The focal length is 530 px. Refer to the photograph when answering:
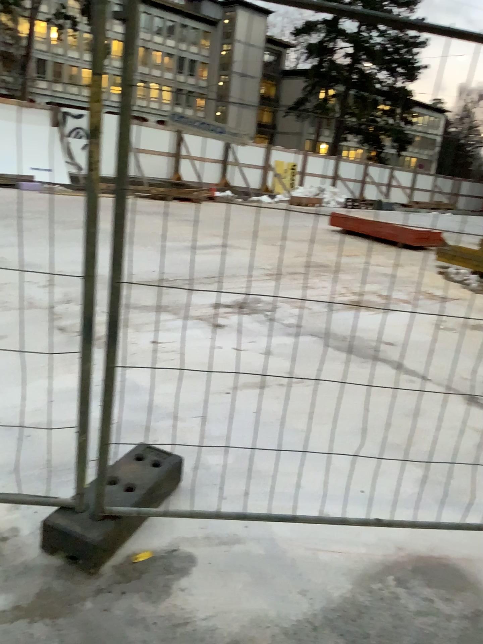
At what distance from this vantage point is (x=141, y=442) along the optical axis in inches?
100

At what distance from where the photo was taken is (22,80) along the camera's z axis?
5.19 ft

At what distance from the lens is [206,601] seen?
1.87 meters

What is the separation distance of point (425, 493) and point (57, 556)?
1686 mm

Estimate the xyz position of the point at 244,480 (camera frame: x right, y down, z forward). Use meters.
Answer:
(0.02, 0.80, 2.59)

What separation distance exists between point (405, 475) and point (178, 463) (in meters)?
1.13

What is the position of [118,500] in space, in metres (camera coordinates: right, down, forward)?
(-0.50, 0.75, 2.17)

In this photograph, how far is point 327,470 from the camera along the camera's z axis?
264cm

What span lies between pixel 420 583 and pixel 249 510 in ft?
2.49

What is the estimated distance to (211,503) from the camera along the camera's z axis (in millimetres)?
2443

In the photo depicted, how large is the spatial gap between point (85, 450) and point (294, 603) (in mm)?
988

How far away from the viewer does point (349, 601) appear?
196 centimetres

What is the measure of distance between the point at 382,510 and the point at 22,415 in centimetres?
190

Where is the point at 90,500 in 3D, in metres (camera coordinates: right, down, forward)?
(-0.58, 0.71, 2.05)

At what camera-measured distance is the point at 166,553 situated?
2070 millimetres

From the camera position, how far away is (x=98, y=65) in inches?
62.0

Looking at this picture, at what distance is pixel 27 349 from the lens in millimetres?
3625
